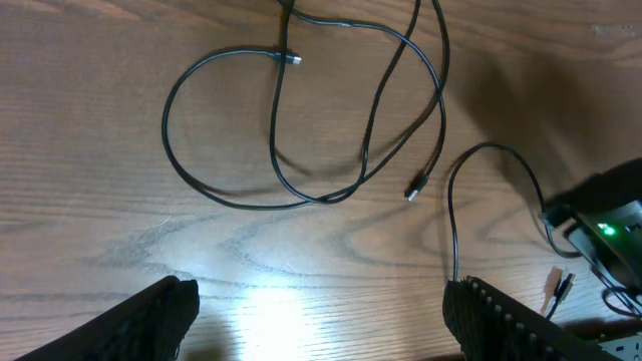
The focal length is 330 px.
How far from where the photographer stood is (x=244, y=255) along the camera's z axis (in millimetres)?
332

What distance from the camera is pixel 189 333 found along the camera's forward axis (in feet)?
1.06

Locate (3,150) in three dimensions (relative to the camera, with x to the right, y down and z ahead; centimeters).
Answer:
(-26.9, -2.5, 27.1)

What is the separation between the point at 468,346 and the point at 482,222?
0.36 metres

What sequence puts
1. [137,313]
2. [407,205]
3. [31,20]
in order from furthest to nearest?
[407,205] > [31,20] > [137,313]

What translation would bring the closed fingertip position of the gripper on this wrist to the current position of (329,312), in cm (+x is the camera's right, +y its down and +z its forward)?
(0.8, 11.3, 26.8)

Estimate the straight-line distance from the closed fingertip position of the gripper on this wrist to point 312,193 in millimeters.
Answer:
253

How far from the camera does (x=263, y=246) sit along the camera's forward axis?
0.34 m

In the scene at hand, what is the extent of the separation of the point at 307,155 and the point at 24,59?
25.6 cm

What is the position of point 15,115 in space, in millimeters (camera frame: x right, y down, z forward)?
(-259, -55, 272)

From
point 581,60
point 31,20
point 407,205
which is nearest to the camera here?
point 31,20

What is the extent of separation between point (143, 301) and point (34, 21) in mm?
323

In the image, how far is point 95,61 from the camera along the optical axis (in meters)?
0.28

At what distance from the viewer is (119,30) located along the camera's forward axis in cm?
28.7

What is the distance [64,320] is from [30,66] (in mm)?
224

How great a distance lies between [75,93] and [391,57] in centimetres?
30.8

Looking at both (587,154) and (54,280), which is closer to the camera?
(54,280)

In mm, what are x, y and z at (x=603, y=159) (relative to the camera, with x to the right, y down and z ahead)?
(398, -29, 458)

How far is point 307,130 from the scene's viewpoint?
1.117ft

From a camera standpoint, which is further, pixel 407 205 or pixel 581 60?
pixel 581 60

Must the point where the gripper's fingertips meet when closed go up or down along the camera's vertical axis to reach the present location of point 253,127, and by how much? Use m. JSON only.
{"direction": "up", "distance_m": 0.086}

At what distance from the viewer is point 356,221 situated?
0.36 meters

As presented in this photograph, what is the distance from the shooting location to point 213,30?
1.012 ft

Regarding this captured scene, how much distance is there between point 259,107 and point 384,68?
5.70 inches

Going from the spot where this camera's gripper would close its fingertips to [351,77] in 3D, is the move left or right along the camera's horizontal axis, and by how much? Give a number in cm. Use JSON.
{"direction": "right", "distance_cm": 3.1}

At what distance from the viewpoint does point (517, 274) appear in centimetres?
43.2
